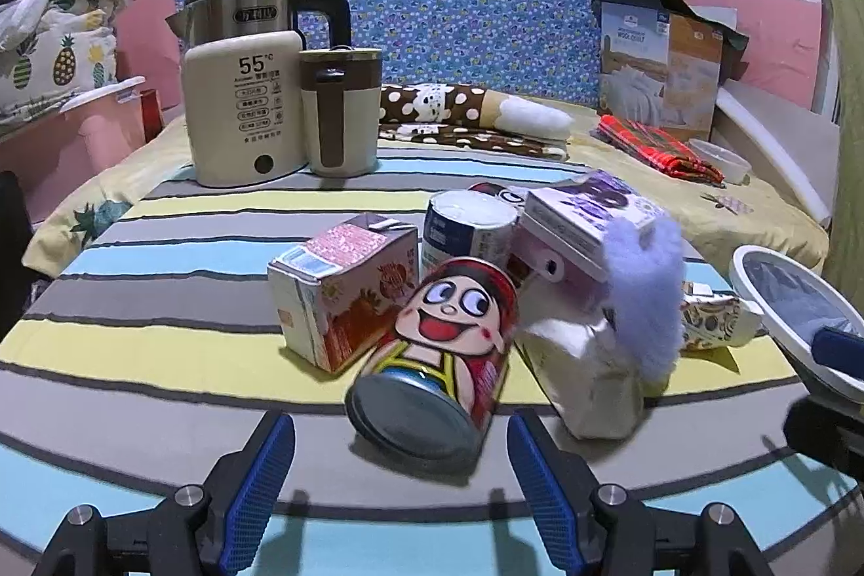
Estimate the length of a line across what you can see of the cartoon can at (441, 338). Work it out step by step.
Physical size ≈ 9.3 cm
Edge pixels: (401, 459), (469, 256)
Apparent size = √((469 − 401)² + (459 − 256)²) = 214 px
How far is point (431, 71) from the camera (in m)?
1.293
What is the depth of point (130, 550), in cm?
5.7
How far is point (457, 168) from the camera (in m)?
0.436
